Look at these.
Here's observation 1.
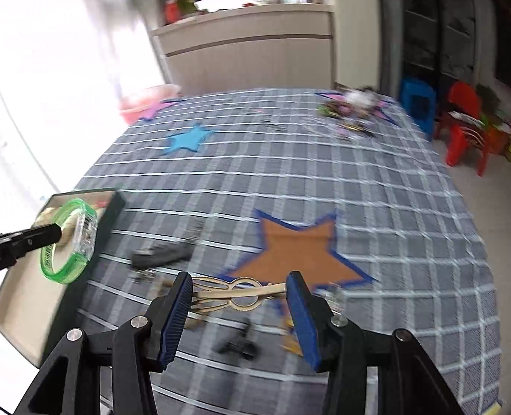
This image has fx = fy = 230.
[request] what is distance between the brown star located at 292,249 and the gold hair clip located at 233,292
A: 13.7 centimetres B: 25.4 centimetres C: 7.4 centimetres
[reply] A: 13.7 centimetres
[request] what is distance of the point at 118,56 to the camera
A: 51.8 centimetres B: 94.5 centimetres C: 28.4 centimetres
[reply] B: 94.5 centimetres
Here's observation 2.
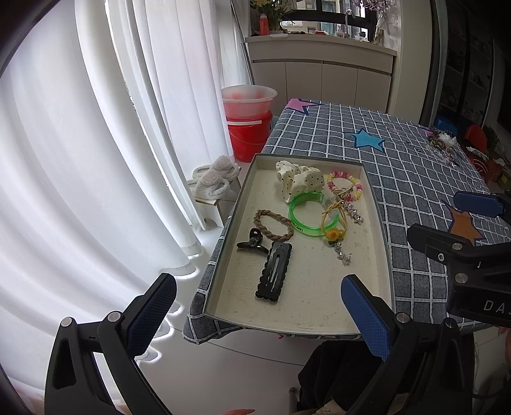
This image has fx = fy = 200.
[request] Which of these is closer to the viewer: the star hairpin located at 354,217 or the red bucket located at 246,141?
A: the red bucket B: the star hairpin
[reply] B: the star hairpin
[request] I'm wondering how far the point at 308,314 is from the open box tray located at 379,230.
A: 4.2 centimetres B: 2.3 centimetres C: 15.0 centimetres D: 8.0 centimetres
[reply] C: 15.0 centimetres
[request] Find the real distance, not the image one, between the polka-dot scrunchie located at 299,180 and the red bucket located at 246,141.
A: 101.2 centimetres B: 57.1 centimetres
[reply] A: 101.2 centimetres
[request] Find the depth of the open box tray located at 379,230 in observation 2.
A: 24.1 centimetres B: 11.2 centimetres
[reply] A: 24.1 centimetres
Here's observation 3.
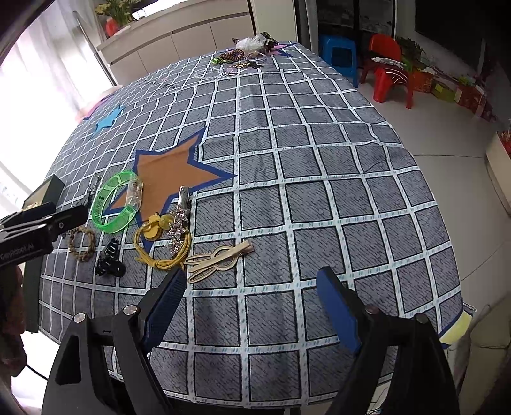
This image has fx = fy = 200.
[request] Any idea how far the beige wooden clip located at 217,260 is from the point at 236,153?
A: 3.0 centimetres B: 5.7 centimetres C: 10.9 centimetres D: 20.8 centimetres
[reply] C: 10.9 centimetres
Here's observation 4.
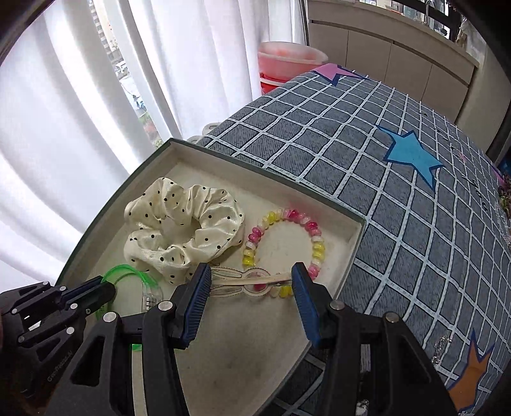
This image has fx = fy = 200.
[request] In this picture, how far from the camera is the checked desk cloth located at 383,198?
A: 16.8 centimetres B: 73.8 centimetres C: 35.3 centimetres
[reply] A: 16.8 centimetres
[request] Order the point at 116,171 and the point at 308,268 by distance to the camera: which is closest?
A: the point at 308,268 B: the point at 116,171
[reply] A: the point at 308,268
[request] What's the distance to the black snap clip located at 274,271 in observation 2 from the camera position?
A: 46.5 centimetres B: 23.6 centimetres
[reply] B: 23.6 centimetres
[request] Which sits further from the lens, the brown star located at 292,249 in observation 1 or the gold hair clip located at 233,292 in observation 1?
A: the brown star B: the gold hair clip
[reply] A: the brown star
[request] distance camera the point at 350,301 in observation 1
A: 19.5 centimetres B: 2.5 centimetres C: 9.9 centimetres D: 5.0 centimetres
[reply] A: 19.5 centimetres
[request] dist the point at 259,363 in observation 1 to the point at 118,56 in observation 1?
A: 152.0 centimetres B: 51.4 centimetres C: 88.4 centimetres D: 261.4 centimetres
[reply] A: 152.0 centimetres
